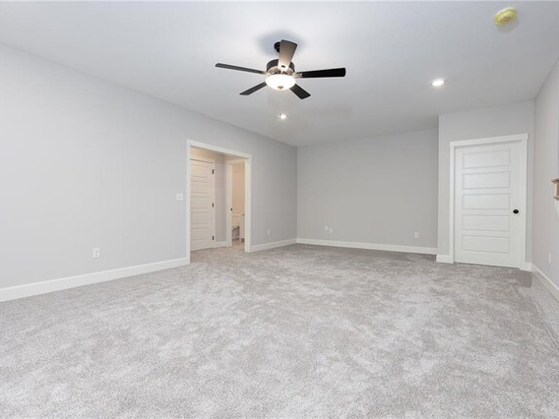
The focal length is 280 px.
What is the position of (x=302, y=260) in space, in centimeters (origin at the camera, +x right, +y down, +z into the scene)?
(44, 94, 523)

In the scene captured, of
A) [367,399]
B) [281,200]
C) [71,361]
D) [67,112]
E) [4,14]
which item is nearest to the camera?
[367,399]

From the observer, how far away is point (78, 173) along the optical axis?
140 inches

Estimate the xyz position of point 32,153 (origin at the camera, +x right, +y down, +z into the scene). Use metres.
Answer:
(-2.70, -0.61, 3.20)

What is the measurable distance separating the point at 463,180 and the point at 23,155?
6180 millimetres

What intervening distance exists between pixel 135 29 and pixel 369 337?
11.1 ft

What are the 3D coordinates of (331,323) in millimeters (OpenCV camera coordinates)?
(443, 967, 2395)

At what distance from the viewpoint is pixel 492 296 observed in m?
3.03

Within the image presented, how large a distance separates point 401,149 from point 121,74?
17.7ft

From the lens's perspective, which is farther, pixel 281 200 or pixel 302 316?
pixel 281 200

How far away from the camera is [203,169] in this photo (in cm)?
682

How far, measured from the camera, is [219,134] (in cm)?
543

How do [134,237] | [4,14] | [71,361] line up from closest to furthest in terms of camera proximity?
[71,361] → [4,14] → [134,237]

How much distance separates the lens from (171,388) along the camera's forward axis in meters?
1.56

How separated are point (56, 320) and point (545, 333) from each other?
4.01 meters

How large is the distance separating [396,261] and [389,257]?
1.36 ft

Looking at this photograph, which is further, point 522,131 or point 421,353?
point 522,131

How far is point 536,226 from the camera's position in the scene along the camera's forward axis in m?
3.94

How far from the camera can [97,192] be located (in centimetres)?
374

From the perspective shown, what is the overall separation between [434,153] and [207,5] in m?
5.19

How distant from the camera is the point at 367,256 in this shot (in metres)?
5.59

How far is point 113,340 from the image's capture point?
211 cm

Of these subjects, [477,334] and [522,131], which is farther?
[522,131]
